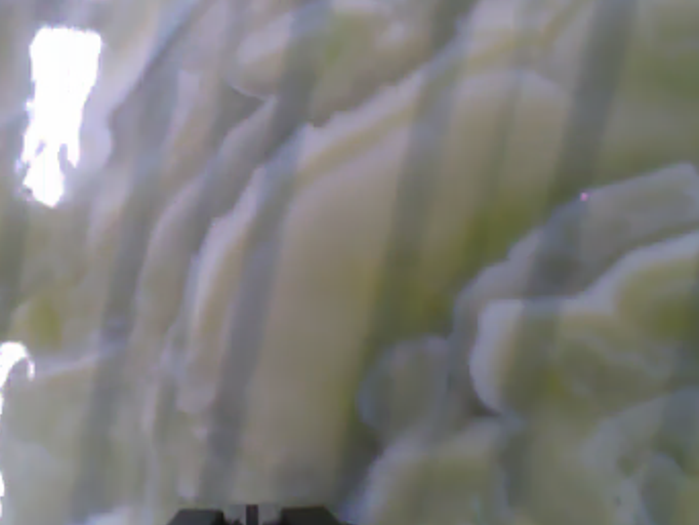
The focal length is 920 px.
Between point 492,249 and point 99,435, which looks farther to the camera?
point 99,435

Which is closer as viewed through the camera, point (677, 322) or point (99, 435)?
point (677, 322)

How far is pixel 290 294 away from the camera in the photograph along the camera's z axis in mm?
267

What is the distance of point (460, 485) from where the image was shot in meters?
0.262

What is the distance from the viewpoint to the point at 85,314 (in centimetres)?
27.7

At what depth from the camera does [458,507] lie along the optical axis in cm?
26.3

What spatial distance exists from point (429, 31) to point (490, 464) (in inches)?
4.73

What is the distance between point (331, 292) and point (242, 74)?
67 millimetres

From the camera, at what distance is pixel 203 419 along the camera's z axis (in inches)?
10.76

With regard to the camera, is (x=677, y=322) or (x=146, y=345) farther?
(x=146, y=345)

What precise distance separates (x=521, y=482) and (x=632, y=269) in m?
0.065

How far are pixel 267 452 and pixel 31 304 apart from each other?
0.086 metres

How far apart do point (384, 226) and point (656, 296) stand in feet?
0.242

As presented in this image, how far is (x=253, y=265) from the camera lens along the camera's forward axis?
26.8cm

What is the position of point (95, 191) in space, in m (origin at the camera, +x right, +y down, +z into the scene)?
(-0.077, -0.021, 0.274)

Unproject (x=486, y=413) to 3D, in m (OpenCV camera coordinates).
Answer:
(0.038, 0.042, 0.260)

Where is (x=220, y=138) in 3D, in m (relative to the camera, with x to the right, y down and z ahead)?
(-0.037, -0.036, 0.267)

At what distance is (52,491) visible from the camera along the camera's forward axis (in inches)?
11.12

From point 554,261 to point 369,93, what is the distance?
0.068 meters

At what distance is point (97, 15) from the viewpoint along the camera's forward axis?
27.0 cm

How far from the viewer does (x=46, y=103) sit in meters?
0.274
